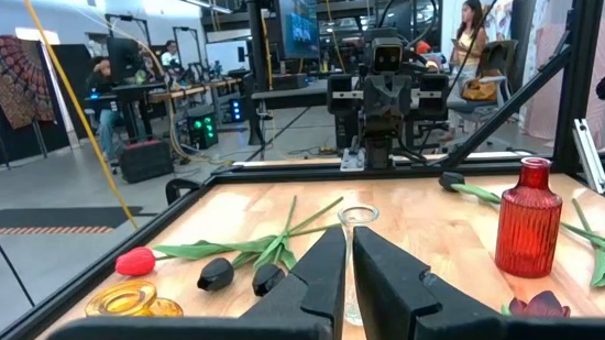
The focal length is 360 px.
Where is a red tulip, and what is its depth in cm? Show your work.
Position in the image: (138, 261)
Endpoints: (117, 261), (154, 261)
Size in the image = 154 − 117 = 37 px
Physical size ≈ 4.4 cm
Depth = focal length × physical size ÷ size in the image = 360 × 4.4 ÷ 37 = 42.8 cm
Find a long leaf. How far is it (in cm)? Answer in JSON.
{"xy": [304, 223], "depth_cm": 56.9}
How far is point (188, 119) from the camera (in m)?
4.76
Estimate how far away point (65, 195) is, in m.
3.50
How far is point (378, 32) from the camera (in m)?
0.61
